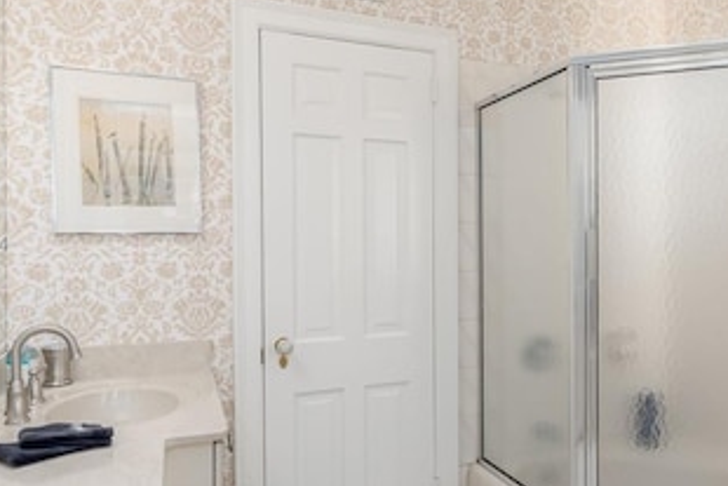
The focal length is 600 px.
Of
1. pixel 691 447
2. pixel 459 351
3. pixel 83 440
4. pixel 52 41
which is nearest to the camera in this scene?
pixel 83 440

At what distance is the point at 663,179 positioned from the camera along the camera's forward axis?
181 centimetres

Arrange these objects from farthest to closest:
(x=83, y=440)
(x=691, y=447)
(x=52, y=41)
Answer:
(x=52, y=41) > (x=691, y=447) > (x=83, y=440)

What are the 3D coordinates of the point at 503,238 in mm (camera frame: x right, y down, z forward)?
(583, -19, 2382)

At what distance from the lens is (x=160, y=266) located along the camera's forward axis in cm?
219

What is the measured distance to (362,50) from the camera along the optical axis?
2.38 meters

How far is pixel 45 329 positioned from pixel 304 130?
1047mm

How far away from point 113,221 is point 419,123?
1.16 metres

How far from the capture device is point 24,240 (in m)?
2.08

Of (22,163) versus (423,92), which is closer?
(22,163)

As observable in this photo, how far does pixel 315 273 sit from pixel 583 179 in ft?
3.43

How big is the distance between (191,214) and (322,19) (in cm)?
87

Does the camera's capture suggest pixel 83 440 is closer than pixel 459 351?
Yes

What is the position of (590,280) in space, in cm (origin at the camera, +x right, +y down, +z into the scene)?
(77, 13, 192)

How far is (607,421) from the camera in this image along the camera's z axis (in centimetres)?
190

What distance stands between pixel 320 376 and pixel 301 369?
77 mm

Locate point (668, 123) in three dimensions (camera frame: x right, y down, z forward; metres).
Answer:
(0.98, -0.38, 1.80)

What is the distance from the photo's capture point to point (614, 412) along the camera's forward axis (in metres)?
1.89

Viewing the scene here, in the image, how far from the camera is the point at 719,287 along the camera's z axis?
5.67 feet

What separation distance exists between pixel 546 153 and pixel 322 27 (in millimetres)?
967

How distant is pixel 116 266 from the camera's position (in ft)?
7.08

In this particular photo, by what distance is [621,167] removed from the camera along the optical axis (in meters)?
1.88

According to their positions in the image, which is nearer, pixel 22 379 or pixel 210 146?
pixel 22 379
